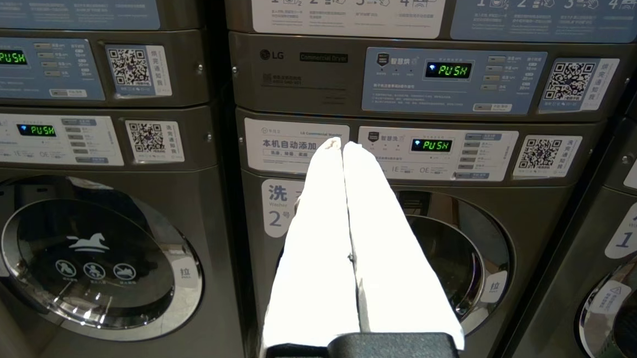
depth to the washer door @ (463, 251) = 80.9 centimetres
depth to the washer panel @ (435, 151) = 66.2 centimetres
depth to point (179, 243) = 83.6 centimetres
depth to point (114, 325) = 98.6 centimetres
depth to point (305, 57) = 58.4 centimetres
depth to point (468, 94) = 60.3 centimetres
